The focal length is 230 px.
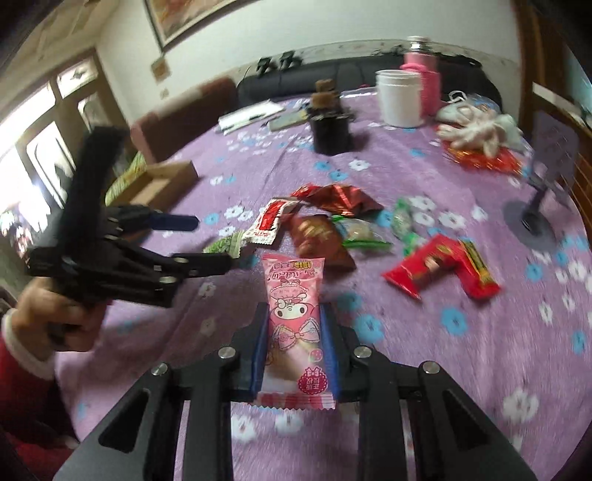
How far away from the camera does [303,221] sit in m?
0.196

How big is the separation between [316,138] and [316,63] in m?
1.406

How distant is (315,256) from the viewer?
176 millimetres

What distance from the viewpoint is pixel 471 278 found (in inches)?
5.05

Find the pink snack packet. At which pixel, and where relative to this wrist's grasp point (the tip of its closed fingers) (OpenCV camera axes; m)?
(292, 296), offset (-0.002, -0.011, -0.009)

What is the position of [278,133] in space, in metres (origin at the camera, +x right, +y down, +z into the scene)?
(-0.034, -0.247, 0.442)

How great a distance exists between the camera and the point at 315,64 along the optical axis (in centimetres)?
115.2

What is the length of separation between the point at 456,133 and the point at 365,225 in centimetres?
25.2

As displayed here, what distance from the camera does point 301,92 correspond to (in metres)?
1.249

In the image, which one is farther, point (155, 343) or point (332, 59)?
point (332, 59)

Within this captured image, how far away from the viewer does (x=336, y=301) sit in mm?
165

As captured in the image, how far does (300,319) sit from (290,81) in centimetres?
160.1

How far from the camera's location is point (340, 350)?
3.05 inches

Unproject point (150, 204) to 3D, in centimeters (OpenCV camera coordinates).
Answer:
(-22.9, -7.0, 30.6)

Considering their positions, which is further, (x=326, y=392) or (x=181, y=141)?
(x=181, y=141)

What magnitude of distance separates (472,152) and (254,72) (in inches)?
71.10

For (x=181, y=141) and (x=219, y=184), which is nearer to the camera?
(x=219, y=184)

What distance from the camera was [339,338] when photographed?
3.35 inches
